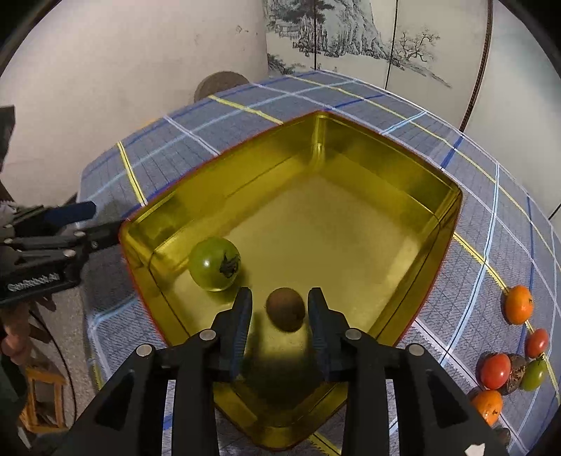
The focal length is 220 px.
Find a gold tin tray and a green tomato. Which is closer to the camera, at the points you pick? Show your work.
Gold tin tray: at (435, 225), depth: about 17.2 cm
Green tomato: at (215, 264), depth: about 12.8 cm
Comparison: 12.8 < 17.2
Closer to the camera: green tomato
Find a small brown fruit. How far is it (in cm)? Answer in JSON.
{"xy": [285, 309], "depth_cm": 13.1}
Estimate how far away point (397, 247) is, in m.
0.163
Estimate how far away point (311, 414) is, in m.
0.101
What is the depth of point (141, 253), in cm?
14.8
